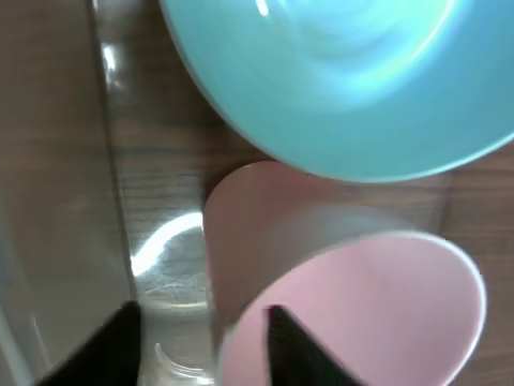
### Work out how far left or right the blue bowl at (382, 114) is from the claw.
6.2 centimeters to the right

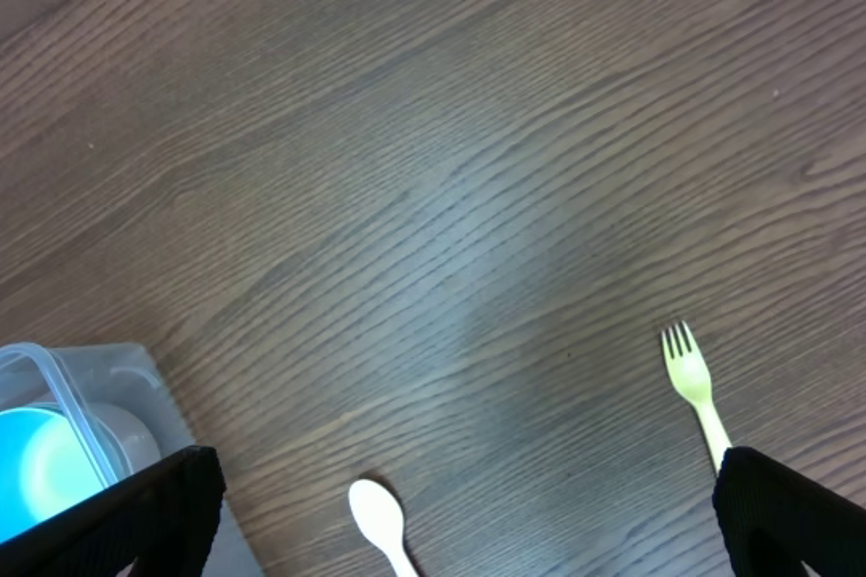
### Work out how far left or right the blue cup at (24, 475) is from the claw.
31.4 centimeters to the left

